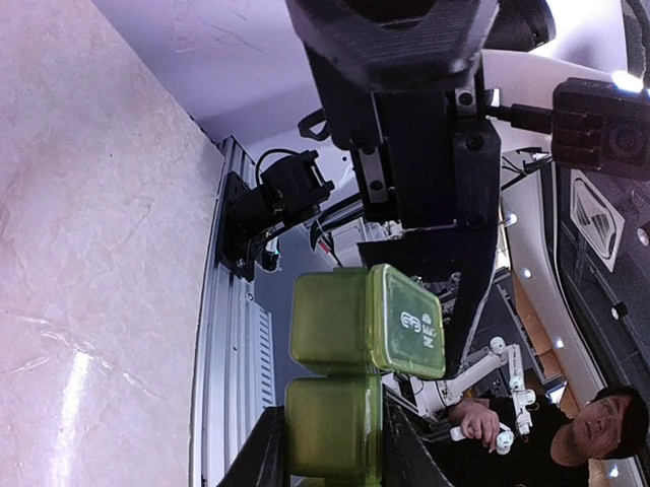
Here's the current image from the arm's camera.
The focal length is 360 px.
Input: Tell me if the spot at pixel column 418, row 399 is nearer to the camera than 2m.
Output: Yes.
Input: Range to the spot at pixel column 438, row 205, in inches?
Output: Approximately 6.2in.
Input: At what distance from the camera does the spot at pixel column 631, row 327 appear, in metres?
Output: Approximately 2.849m.
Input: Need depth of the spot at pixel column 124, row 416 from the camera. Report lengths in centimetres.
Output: Approximately 21.8cm.
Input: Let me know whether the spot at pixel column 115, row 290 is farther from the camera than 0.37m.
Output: No.
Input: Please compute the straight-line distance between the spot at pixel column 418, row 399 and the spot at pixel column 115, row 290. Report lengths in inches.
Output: Approximately 36.3in.
